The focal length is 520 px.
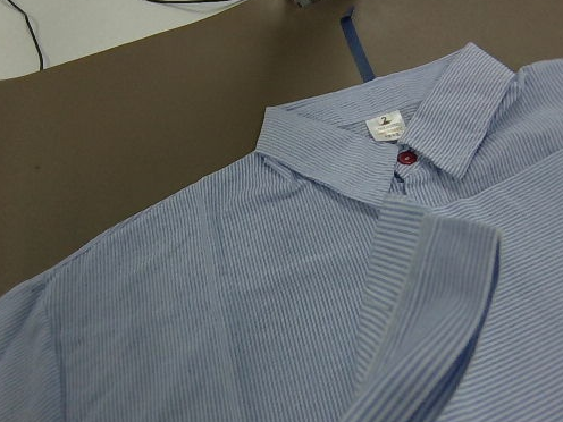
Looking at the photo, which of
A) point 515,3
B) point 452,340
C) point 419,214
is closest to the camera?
point 452,340

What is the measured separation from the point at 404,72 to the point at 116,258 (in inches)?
9.64

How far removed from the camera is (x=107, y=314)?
33.2 cm

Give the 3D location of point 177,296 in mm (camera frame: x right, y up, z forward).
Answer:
(-64, -53, 329)

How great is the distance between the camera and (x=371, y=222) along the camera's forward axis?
331mm

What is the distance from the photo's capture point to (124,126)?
41.0cm

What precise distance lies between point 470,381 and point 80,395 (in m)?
0.219

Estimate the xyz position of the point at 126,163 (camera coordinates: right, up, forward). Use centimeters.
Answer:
(-11.4, 3.5, 39.1)

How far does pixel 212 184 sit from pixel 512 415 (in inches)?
9.03

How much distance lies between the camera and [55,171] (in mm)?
399

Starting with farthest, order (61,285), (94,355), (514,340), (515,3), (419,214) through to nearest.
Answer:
(515,3)
(61,285)
(94,355)
(514,340)
(419,214)

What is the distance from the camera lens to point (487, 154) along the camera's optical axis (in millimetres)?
341

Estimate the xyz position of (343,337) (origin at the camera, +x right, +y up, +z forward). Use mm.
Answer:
(35, -72, 298)

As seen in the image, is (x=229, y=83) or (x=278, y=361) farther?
(x=229, y=83)

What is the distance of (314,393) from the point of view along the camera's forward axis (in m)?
0.286

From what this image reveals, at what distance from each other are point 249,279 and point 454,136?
168 mm

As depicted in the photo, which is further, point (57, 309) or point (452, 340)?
point (57, 309)

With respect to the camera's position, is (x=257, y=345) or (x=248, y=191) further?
(x=248, y=191)

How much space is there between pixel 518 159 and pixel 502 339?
0.121 meters

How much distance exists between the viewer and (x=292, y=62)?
0.413 meters

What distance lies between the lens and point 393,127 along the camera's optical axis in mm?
364

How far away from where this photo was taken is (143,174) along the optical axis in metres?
0.384

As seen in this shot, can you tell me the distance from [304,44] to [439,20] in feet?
0.355
